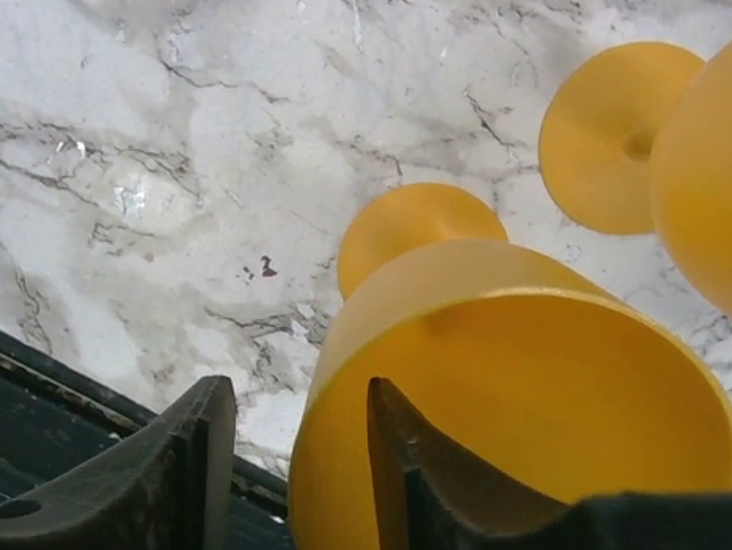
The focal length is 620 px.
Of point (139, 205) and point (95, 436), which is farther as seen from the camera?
point (95, 436)

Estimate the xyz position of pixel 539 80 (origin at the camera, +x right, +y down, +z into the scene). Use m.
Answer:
(0.068, -0.077, 0.254)

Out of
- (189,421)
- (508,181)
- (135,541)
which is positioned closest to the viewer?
(135,541)

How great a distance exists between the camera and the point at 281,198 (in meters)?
0.266

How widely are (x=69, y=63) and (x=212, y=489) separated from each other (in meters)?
0.209

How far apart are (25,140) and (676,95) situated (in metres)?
0.269

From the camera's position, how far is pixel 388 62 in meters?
0.252

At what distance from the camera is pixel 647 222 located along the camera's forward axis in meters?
0.266

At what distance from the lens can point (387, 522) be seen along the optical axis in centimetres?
10.2

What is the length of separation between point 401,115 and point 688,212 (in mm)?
146

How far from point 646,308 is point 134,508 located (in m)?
0.255

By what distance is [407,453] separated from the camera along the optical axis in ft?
0.310

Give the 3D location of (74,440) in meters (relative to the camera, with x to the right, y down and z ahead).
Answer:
(-0.148, 0.084, 0.297)

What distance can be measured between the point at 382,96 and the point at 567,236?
98mm

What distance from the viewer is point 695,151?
13.1 cm

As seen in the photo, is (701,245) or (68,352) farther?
(68,352)

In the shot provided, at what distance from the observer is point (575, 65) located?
0.253 m

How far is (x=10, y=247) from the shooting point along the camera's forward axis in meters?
0.271

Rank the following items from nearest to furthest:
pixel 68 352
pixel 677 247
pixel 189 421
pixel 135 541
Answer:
1. pixel 135 541
2. pixel 189 421
3. pixel 677 247
4. pixel 68 352

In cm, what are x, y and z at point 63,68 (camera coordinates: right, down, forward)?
(-12.6, -8.6, 25.3)

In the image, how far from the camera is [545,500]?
0.249 ft

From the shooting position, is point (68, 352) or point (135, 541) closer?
point (135, 541)

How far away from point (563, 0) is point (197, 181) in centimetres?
16.2
